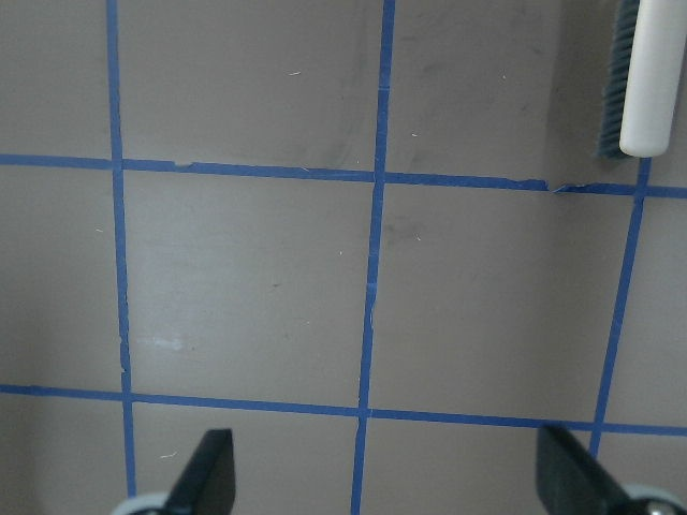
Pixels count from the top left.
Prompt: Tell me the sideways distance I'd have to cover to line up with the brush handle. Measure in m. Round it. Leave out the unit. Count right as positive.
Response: +0.22

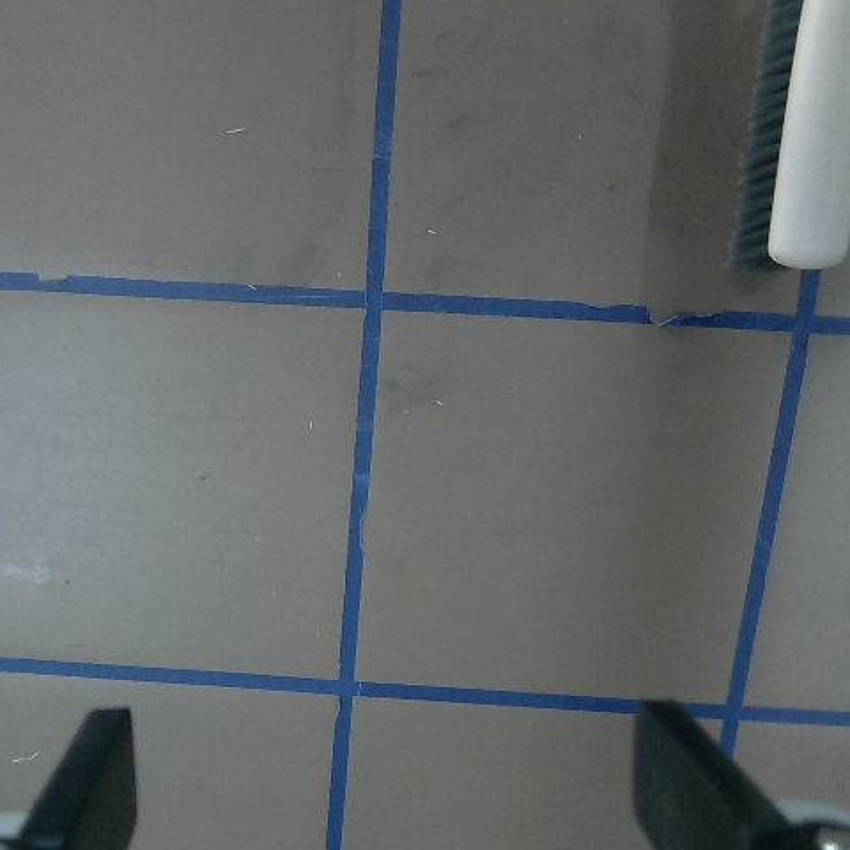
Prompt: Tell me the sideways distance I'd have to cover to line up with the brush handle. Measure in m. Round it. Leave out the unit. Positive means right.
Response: +0.22

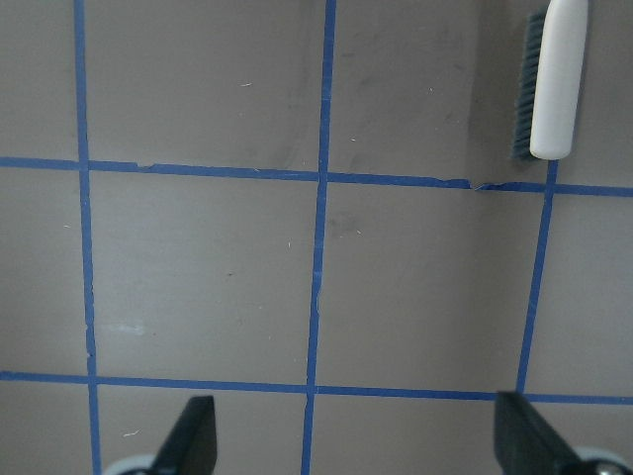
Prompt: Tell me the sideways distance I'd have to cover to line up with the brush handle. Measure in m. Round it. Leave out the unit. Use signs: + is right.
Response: +0.20

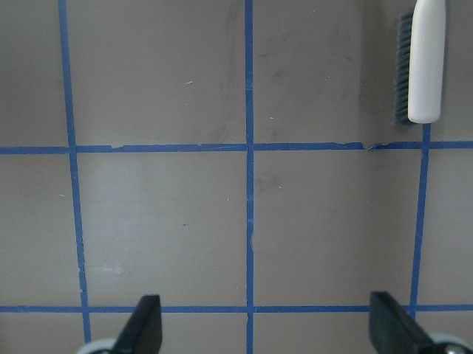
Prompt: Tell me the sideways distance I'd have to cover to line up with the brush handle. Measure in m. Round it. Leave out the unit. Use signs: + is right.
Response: +0.20

